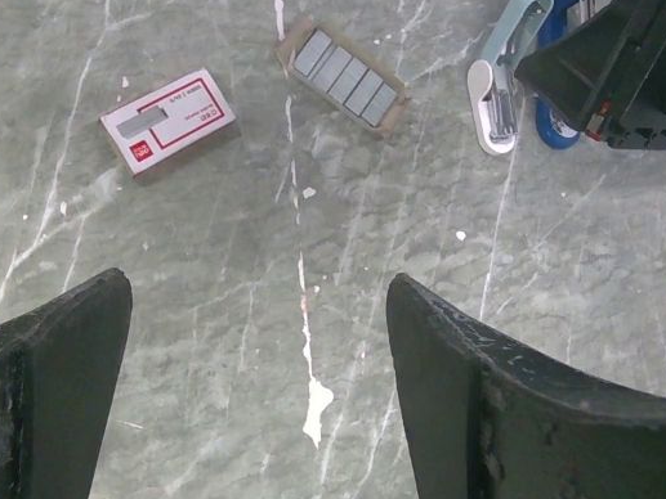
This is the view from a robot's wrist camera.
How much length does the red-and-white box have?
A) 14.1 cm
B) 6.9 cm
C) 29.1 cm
B) 6.9 cm
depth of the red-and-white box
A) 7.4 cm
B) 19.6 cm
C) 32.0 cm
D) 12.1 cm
C) 32.0 cm
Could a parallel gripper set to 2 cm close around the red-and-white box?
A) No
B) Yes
A) No
